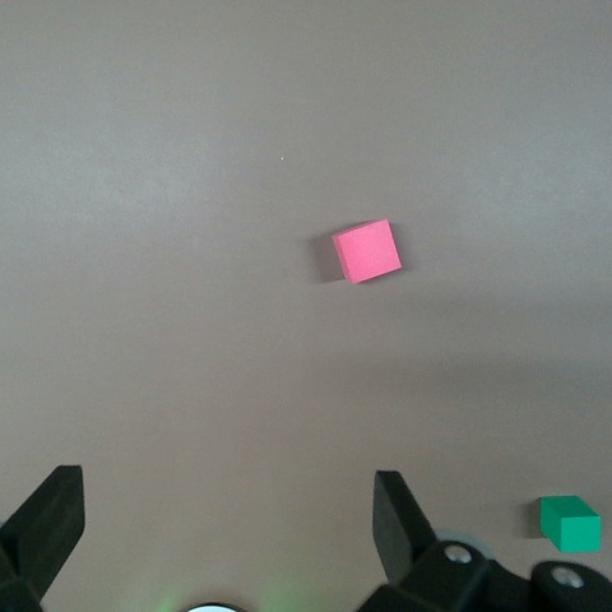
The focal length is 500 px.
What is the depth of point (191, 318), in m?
0.649
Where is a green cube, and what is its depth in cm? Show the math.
Pixel: (569, 523)
Opposite edges: (571, 496), (571, 552)
Size in the image = 552 - 496 = 56 px
Real size ≈ 7.1 cm
Distance = focal length * real size / size in the image = 500 * 7.1 / 56 = 63.4 cm
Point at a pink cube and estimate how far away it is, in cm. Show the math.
Pixel: (367, 254)
Opposite edges: (339, 260), (394, 242)
Size in the image = sqrt((394 - 339)^2 + (260 - 242)^2) = 58 px
Real size ≈ 6.5 cm
Distance = focal length * real size / size in the image = 500 * 6.5 / 58 = 56.0 cm
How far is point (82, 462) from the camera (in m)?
0.689
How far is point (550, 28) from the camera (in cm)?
57.7
